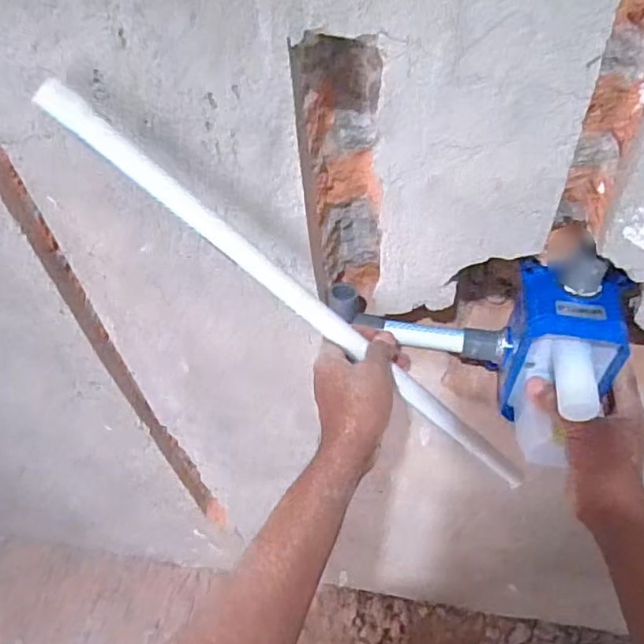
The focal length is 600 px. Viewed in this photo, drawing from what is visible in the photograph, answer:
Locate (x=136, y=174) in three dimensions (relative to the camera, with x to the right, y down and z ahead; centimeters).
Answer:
(-13.2, -10.5, 42.6)

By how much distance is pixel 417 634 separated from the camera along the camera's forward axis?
131.8 centimetres

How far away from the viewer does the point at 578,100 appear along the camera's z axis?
364 millimetres

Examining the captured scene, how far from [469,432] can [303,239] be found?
269mm

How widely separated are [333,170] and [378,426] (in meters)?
0.215

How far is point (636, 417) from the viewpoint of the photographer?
48.6 centimetres

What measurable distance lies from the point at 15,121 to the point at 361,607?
124.0 centimetres

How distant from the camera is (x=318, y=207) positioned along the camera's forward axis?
1.662 feet

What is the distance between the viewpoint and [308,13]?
1.156 feet

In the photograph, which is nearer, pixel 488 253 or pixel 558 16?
pixel 558 16

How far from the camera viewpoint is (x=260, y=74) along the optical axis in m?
0.390

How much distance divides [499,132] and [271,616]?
0.349 metres

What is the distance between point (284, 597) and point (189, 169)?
0.318m

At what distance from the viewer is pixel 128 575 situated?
1.467 metres

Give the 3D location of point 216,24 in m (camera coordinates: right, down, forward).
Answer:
(-0.065, -0.183, 0.369)

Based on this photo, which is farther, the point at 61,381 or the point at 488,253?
the point at 61,381

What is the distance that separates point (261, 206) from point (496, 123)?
0.627 feet

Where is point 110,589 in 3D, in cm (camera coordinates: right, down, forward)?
(-51.5, 64.9, 146.5)

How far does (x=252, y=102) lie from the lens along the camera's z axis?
0.409 m

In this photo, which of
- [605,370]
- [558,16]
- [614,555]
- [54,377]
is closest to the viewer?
[558,16]

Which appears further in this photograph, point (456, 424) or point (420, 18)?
point (456, 424)

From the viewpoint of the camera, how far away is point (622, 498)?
0.442 metres

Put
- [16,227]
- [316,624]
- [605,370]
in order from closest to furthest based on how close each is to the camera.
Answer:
[605,370] → [16,227] → [316,624]
